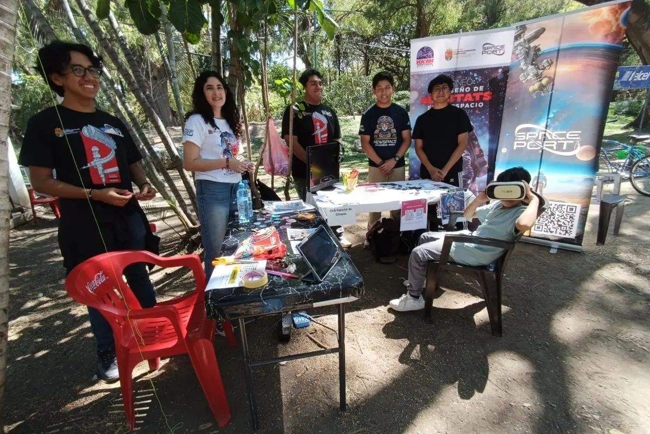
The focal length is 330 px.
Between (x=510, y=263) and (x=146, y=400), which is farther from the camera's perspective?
(x=510, y=263)

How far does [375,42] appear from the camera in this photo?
19266mm

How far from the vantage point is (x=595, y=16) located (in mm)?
2963

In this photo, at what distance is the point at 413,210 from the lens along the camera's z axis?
2.71 meters

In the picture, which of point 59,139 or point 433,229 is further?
point 433,229

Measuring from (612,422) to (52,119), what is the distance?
317 centimetres

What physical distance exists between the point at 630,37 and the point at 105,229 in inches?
443

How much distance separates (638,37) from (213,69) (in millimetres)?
9725

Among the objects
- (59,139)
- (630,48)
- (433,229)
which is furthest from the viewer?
(630,48)

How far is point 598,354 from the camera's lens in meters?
2.08

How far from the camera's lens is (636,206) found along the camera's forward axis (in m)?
4.60

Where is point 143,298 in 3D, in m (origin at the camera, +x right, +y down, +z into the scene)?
(-1.17, 0.53, 2.12)

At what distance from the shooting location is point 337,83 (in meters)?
15.6

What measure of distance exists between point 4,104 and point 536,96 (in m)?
4.10

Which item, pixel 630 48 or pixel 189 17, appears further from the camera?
pixel 630 48

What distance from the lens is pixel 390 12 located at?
1041cm

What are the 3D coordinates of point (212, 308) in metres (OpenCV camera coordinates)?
(-0.45, 0.36, 1.30)

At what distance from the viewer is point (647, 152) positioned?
5.72 metres

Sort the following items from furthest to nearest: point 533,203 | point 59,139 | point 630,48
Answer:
point 630,48 → point 533,203 → point 59,139

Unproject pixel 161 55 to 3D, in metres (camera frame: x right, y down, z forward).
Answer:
(-2.33, -2.30, 4.66)

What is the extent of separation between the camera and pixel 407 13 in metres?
11.5

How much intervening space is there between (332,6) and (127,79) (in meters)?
12.7

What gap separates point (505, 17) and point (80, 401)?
57.8 ft
